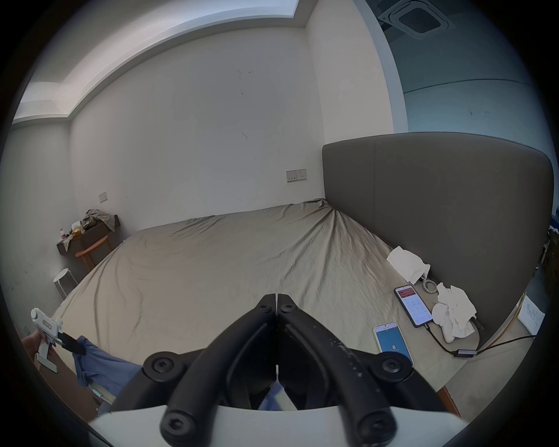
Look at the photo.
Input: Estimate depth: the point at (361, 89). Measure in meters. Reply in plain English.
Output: It's about 0.642 metres away.
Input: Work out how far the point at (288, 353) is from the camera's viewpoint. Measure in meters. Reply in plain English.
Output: That's 0.072 metres.
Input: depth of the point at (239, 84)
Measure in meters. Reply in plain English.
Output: It's 1.046 metres away.
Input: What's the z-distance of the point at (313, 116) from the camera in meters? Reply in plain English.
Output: It's 1.221 metres away.
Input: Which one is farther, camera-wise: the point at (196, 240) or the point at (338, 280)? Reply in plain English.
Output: The farther one is the point at (196, 240).
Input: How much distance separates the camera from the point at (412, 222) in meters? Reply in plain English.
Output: 0.492 metres, roughly.
